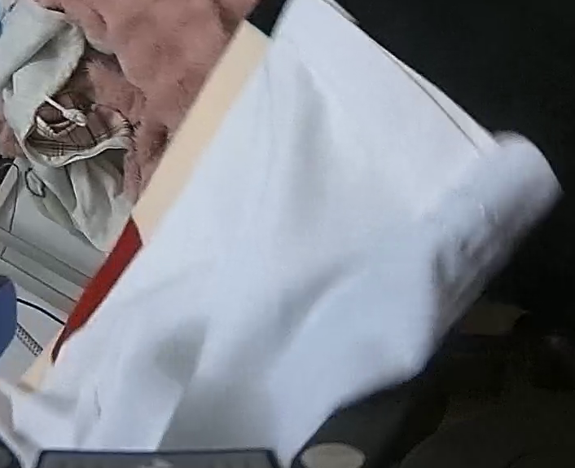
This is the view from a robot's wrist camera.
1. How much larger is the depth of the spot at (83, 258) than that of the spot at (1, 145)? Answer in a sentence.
From the viewpoint, the spot at (83, 258) is farther than the spot at (1, 145) by approximately 28.0 centimeters.
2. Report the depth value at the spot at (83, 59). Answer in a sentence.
The distance from the camera to the spot at (83, 59) is 85.3 centimeters.
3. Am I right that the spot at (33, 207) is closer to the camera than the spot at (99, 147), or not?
No
